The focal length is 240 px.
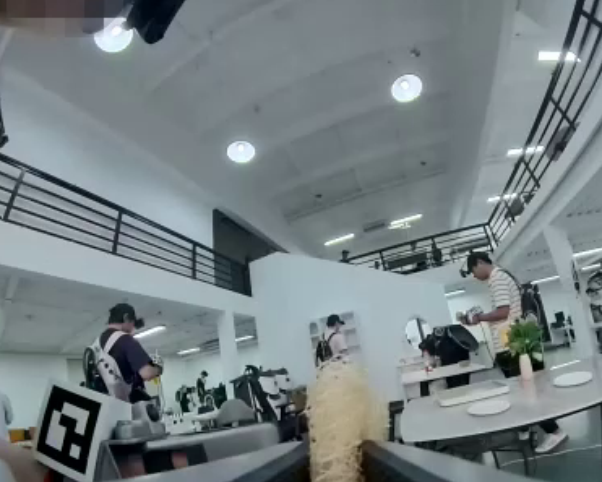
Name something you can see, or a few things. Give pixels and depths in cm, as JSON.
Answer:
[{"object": "scrubber", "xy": [339, 463], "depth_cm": 6.5}]

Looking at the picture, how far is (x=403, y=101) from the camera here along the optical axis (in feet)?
13.46

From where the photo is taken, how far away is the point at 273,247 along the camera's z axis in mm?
7205

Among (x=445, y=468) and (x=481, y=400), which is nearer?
(x=445, y=468)

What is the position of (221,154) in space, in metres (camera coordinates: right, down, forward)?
(-1.624, -1.791, 5.169)

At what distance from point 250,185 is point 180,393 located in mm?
4861

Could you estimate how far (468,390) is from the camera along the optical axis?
0.82 m

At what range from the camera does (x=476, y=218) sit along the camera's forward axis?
590.7 centimetres

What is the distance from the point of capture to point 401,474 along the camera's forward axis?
49 millimetres

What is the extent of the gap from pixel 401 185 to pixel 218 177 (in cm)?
458.1

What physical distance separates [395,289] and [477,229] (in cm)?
315.7

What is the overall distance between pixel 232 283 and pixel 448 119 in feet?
18.76

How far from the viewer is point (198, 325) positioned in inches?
185.13

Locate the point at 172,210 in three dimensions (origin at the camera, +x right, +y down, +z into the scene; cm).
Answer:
(-244.0, -66.9, 470.0)

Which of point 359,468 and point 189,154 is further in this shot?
point 189,154

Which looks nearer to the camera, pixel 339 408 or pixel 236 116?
pixel 339 408

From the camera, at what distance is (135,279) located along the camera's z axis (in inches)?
129.70

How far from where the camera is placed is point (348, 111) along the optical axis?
15.280 feet
